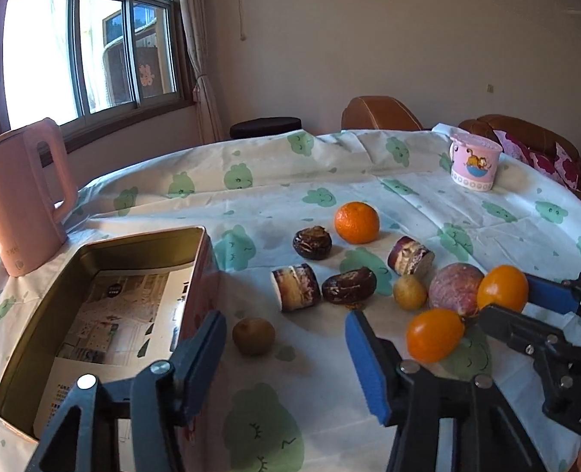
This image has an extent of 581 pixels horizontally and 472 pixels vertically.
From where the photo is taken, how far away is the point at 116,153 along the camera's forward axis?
1221 millimetres

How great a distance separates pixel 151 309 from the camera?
19.6 cm

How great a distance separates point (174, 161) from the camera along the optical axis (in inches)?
15.53

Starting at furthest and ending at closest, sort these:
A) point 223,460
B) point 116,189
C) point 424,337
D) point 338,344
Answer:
point 116,189
point 338,344
point 424,337
point 223,460

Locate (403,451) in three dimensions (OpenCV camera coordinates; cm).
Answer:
(2.6, 4.8, 4.0)

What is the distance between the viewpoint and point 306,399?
5.18 inches

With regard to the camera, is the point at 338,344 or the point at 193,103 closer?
the point at 338,344

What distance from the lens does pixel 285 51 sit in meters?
1.997

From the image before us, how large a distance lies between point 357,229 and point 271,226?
95mm

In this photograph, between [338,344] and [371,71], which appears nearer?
[338,344]

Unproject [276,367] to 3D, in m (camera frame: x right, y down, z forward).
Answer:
(-0.008, 0.083, 0.152)

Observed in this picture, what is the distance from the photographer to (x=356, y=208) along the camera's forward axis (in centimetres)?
25.4

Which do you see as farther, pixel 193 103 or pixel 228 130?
pixel 228 130

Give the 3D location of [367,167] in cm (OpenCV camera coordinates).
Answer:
(12.9, -11.5, 41.6)

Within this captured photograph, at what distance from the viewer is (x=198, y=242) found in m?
0.226

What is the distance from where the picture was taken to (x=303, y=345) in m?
0.166

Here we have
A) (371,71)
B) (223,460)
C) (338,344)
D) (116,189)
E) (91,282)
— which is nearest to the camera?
(223,460)

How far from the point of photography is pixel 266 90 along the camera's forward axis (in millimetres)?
2214

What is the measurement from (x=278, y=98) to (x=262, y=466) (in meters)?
2.580

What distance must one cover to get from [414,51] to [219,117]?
1.956 metres

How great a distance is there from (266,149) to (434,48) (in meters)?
2.551

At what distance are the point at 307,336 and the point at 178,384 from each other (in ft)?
0.388

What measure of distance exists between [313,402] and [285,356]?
0.038 meters
